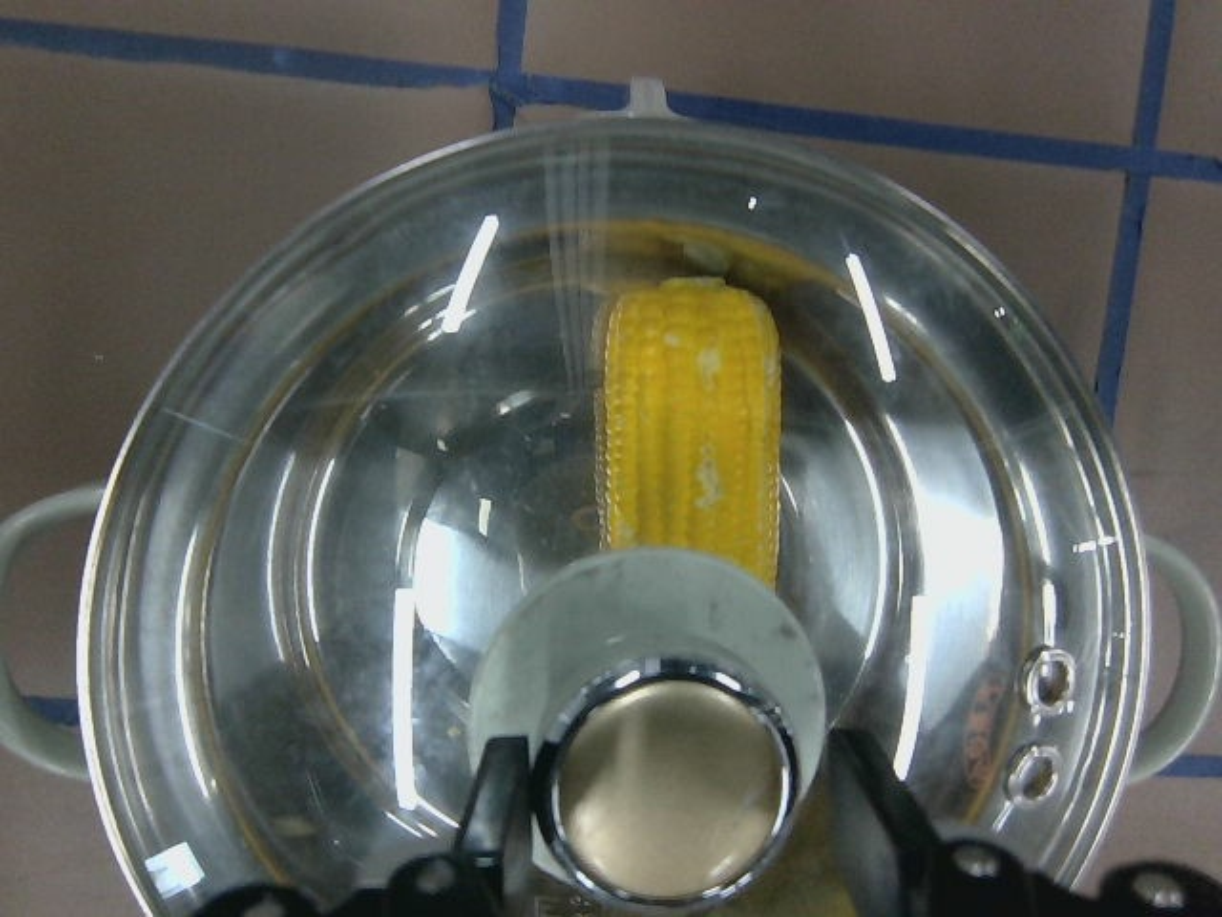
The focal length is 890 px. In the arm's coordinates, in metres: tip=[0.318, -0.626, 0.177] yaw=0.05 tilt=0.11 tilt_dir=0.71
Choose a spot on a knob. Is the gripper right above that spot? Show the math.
Knob: pixel (663, 805)
Where the gripper would land: (680, 778)
Error right in the picture ≈ -0.004 m
Error up in the picture ≈ -0.001 m
Picture right, in the arm's axes = (cos(yaw), sin(yaw)) = (cos(0.05), sin(0.05)) = (0.999, 0.050)
Picture up, in the arm's axes = (-sin(yaw), cos(yaw)) = (-0.050, 0.999)
Move = error right × picture right + error up × picture up = -0.004 × (0.999, 0.050) + (-0.001) × (-0.050, 0.999) = (-0.004, -0.001) m
Goal = tip + move = (0.318, -0.626) + (-0.004, -0.001) = (0.314, -0.627) m
Distance to move = √((-0.004)² + (-0.001)²) = 0.004 m
Lined up (within 0.02 m)? 0.004 < 0.02, so yes
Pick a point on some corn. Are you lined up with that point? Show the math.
Corn: pixel (694, 438)
Where the gripper would land: (680, 778)
Error right in the picture ≈ 0.018 m
Error up in the picture ≈ 0.059 m
Picture right, in the arm's axes = (cos(yaw), sin(yaw)) = (cos(0.05), sin(0.05)) = (0.999, 0.050)
Picture up, in the arm's axes = (-sin(yaw), cos(yaw)) = (-0.050, 0.999)
Move = error right × picture right + error up × picture up = 0.018 × (0.999, 0.050) + 0.059 × (-0.050, 0.999) = (0.015, 0.060) m
Goal = tip + move = (0.318, -0.626) + (0.015, 0.060) = (0.333, -0.566) m
Distance to move = √(0.015² + 0.060²) = 0.062 m
Lined up (within 0.02 m)? 0.062 ≥ 0.02, so no
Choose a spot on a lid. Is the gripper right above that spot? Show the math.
Lid: pixel (287, 574)
Where the gripper would land: (680, 778)
Error right in the picture ≈ -0.091 m
Error up in the picture ≈ 0.027 m
Picture right, in the arm's axes = (cos(yaw), sin(yaw)) = (cos(0.05), sin(0.05)) = (0.999, 0.050)
Picture up, in the arm's axes = (-sin(yaw), cos(yaw)) = (-0.050, 0.999)
Move = error right × picture right + error up × picture up = -0.091 × (0.999, 0.050) + 0.027 × (-0.050, 0.999) = (-0.092, 0.022) m
Goal = tip + move = (0.318, -0.626) + (-0.092, 0.022) = (0.226, -0.604) m
Distance to move = √((-0.092)² + 0.022²) = 0.095 m
Lined up (within 0.02 m)? 0.095 ≥ 0.02, so no
